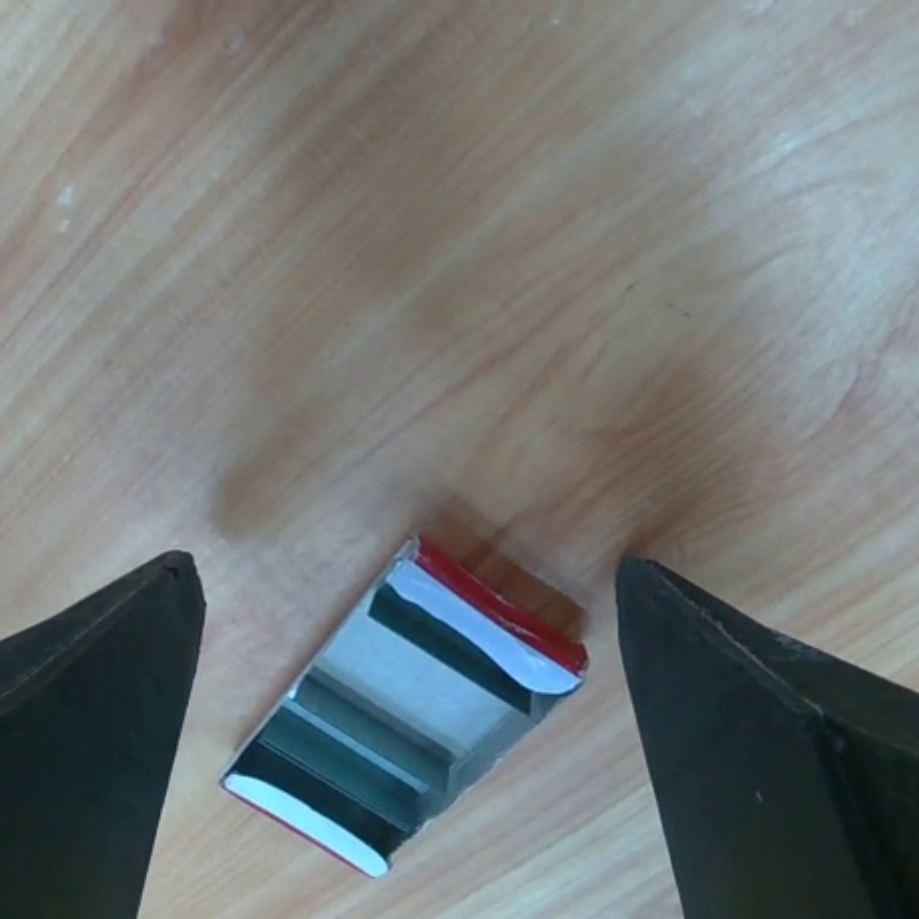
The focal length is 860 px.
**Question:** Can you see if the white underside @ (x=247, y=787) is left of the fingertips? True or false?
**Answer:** true

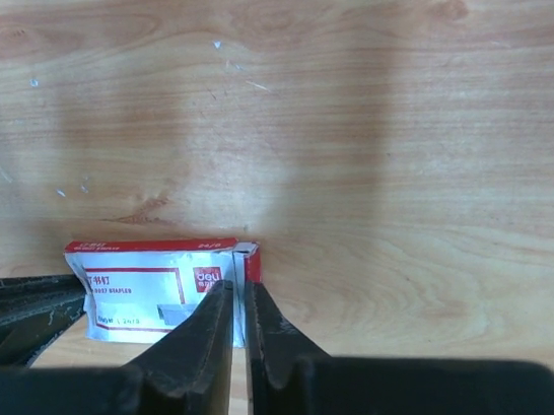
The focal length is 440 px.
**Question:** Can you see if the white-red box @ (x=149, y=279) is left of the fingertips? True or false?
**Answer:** true

